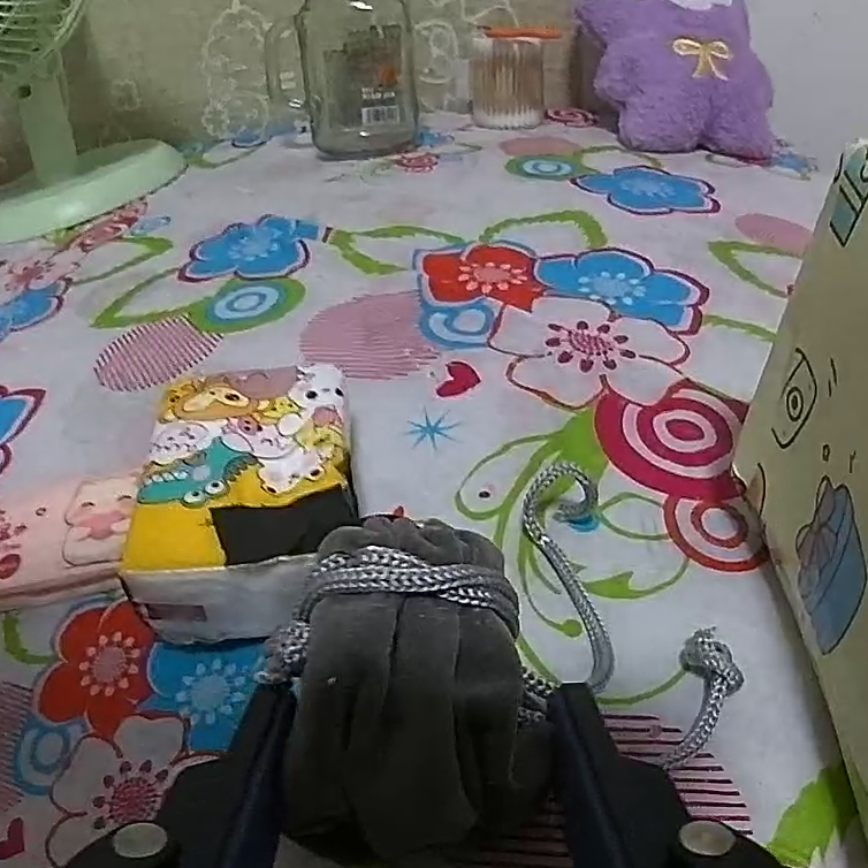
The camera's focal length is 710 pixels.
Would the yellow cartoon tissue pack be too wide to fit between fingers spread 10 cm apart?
No

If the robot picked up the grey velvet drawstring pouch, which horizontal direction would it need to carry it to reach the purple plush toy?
right

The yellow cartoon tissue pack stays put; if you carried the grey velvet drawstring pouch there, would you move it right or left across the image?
left

